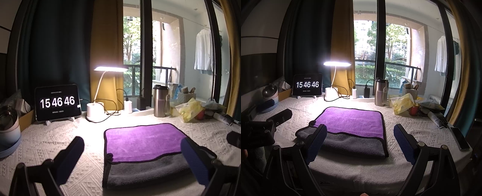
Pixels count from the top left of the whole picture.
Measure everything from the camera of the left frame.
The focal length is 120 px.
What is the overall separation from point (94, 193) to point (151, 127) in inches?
13.72

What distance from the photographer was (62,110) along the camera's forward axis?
0.54 m

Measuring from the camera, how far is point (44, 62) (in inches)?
20.71

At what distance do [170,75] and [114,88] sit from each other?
91.51 inches

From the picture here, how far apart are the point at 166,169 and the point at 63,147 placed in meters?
0.31

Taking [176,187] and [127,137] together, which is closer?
[176,187]

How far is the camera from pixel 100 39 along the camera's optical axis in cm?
53.8

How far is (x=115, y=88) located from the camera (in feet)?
2.01

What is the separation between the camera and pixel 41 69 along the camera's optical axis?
53.1 cm

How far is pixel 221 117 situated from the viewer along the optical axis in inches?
16.68

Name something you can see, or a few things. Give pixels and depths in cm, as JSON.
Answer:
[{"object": "tablet clock", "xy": [57, 102], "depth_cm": 53.5}, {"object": "yellow bag", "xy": [188, 111], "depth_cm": 47.4}, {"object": "towel", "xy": [143, 139], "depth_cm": 37.1}, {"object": "white textured tablecloth", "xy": [41, 143], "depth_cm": 31.8}, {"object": "lit desk lamp", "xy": [94, 111], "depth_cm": 56.6}, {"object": "steel flask", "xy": [159, 100], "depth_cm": 56.2}]

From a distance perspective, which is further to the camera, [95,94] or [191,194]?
[95,94]

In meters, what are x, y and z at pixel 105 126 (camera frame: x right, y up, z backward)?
(-0.065, -0.122, -0.482)

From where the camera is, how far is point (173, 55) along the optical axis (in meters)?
2.38

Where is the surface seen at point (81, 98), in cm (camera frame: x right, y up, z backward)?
(-22.3, 0.0, -63.4)

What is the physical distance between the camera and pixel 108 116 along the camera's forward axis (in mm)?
602

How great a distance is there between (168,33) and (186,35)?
0.51 metres

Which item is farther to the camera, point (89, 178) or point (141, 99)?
point (141, 99)
